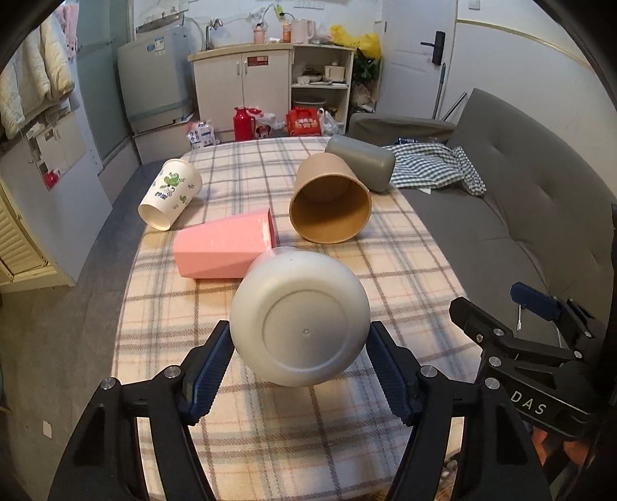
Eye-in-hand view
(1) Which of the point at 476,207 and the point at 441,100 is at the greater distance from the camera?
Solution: the point at 441,100
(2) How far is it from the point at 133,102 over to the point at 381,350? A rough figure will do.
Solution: roughly 205cm
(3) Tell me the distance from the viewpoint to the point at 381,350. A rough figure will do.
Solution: roughly 9cm
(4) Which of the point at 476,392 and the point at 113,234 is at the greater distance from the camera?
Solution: the point at 113,234
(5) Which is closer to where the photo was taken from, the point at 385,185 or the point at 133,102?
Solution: the point at 385,185
